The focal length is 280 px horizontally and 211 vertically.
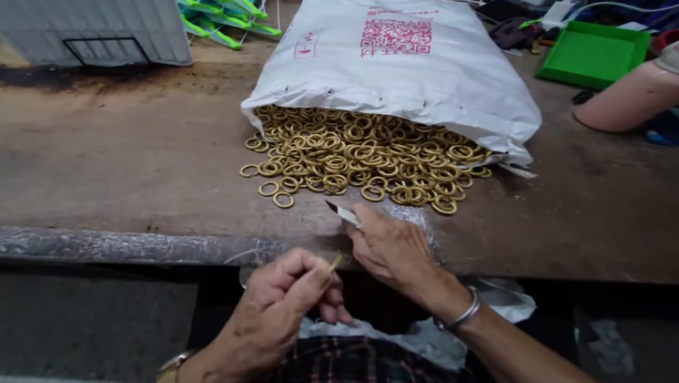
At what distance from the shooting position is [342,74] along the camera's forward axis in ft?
1.288

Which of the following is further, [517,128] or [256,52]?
[256,52]

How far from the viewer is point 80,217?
339 millimetres

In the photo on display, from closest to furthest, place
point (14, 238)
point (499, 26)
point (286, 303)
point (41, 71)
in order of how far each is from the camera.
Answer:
1. point (286, 303)
2. point (14, 238)
3. point (41, 71)
4. point (499, 26)

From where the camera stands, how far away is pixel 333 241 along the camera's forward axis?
0.386 metres

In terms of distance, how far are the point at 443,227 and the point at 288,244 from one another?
7.88 inches

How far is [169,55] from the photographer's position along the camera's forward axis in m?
0.496

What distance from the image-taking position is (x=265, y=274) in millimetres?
238

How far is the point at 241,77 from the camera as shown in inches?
20.86

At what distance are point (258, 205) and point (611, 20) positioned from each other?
3.507 ft

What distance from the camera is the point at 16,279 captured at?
861 millimetres

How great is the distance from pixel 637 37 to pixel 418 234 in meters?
0.844

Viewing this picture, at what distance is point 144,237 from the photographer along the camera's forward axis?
0.342 m

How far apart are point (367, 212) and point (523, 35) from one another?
0.742 metres

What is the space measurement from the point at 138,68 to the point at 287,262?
2.126 ft

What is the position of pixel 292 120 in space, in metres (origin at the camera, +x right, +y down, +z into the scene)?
(-0.077, -0.154, 0.443)

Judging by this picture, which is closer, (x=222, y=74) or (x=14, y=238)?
(x=14, y=238)

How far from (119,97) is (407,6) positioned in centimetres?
85.8

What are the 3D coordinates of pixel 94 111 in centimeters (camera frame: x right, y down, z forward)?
(-46.1, -19.1, 42.8)

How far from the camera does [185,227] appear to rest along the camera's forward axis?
0.356 meters

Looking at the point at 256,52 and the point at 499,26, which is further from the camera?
the point at 499,26

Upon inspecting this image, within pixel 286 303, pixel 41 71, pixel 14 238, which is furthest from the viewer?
pixel 41 71

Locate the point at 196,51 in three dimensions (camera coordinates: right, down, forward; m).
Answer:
(-0.343, -0.445, 0.562)
